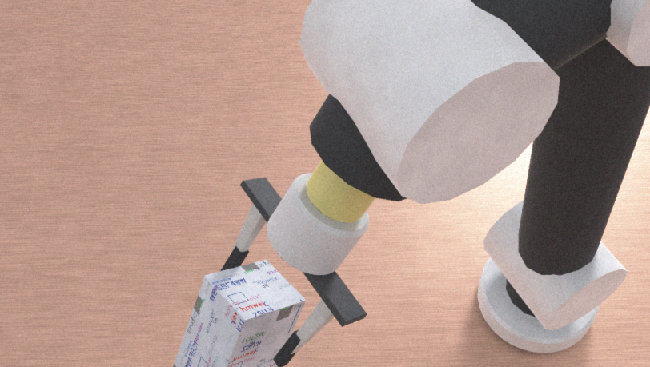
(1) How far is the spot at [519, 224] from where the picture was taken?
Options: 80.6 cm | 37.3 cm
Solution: 80.6 cm
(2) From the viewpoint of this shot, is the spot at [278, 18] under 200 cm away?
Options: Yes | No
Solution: Yes
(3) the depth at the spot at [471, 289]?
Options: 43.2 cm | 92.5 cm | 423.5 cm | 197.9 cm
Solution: 92.5 cm
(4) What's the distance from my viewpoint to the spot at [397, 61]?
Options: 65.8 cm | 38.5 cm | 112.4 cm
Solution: 38.5 cm
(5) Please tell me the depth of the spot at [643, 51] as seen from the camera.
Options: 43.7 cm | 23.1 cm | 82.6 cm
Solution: 43.7 cm
